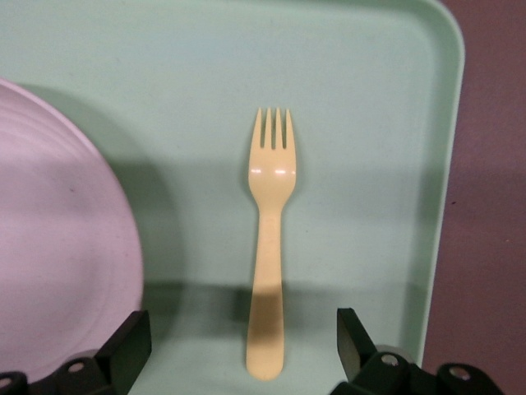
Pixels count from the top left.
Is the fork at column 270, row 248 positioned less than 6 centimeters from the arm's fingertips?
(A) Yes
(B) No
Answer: A
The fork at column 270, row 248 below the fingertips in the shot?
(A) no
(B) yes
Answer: A
